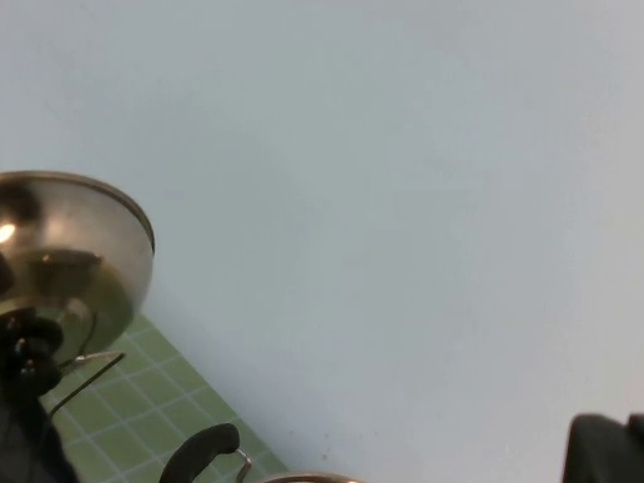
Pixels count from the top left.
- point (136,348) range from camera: 787 mm
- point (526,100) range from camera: 546 mm
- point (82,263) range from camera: 468 mm
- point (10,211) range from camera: 439 mm
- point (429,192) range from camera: 609 mm
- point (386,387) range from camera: 670 mm
